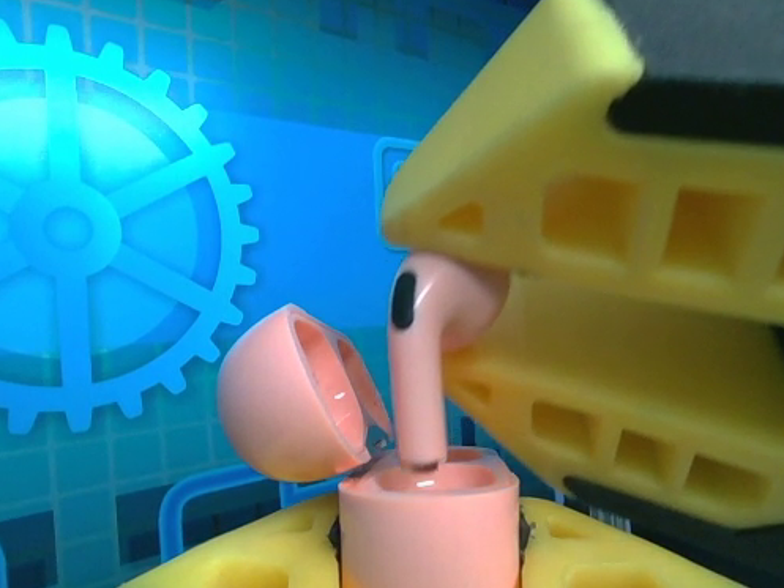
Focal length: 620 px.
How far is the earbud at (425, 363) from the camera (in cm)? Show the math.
True size ~ 2.4 cm
Opposite edges: (397, 449), (460, 262)
Size in pixels = sqrt((460 - 397)**2 + (449 - 262)**2) = 197 px
Depth = focal length * true size / size in pixels = 620 * 2.4 / 197 = 7.6 cm
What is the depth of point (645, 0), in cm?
6.3
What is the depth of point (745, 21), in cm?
5.6
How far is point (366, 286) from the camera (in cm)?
60.2
